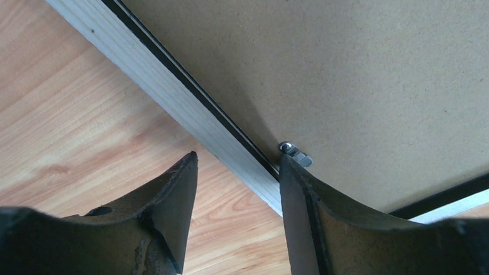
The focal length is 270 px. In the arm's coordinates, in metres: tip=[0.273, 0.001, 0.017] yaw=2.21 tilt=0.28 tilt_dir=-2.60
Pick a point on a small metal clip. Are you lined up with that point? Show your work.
Small metal clip: at (288, 148)
Spot straight below the gripper: (238, 158)
Offset right in the picture ≈ 0.028 m
Offset up in the picture ≈ 0.006 m
Picture right, in the arm's axes = (cos(yaw), sin(yaw)) = (cos(2.21), sin(2.21)) = (-0.597, 0.803)
Picture up, in the arm's axes = (-sin(yaw), cos(yaw)) = (-0.803, -0.597)
Move = offset right · picture right + offset up · picture up = 0.028 · (-0.597, 0.803) + 0.006 · (-0.803, -0.597) = (-0.022, 0.019) m
Goal = tip + move = (0.273, 0.001) + (-0.022, 0.019) = (0.251, 0.020) m
Length of the move = √((-0.022)² + 0.019²) = 0.029 m
Lined up (within 0.02 m)? 0.029 ≥ 0.02, so no
